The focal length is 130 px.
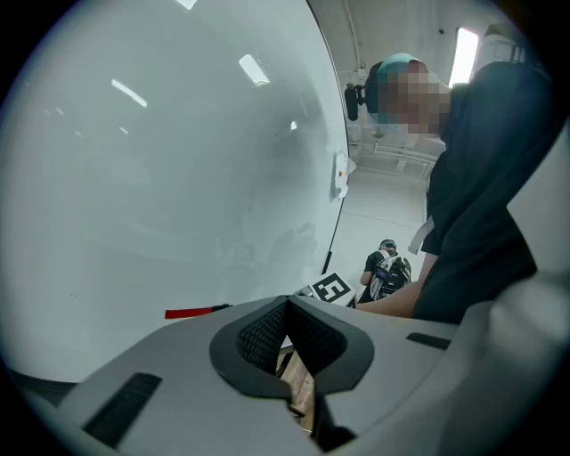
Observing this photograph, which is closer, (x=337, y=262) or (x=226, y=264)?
(x=226, y=264)

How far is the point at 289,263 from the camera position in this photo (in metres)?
0.303

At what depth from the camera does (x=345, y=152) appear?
0.590 metres

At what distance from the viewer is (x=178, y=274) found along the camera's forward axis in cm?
10.1

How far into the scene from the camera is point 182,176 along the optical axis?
0.295ft

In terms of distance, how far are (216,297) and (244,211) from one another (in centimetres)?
11.1

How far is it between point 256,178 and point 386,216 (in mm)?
2404

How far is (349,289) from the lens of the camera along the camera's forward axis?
0.202m

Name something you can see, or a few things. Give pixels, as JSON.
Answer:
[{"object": "whiteboard", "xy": [160, 178]}]

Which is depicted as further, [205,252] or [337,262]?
[337,262]

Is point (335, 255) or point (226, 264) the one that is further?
point (335, 255)

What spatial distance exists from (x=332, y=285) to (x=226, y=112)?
28.3cm

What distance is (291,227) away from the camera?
10.73 inches

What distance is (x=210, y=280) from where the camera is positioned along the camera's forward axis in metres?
0.134

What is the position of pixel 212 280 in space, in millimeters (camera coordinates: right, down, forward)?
(-83, 58, 135)

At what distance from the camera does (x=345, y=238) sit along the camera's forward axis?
2053mm

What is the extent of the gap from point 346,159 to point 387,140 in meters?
1.844

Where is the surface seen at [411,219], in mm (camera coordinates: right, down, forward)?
(2017, -154, 1702)
